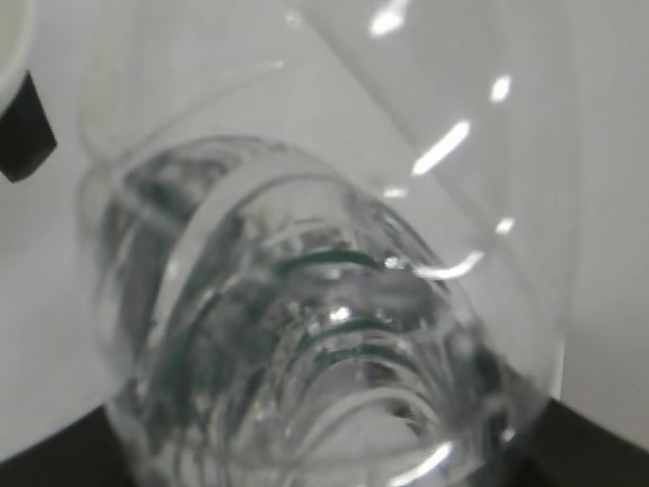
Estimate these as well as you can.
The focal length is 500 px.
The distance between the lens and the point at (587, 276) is 52.8 cm.
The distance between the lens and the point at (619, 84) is 42.1 cm.
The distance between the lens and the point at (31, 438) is 21.9 cm.
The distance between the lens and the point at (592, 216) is 49.1 cm.
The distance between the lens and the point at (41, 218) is 26.3 cm.
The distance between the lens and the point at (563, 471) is 6.0 cm.
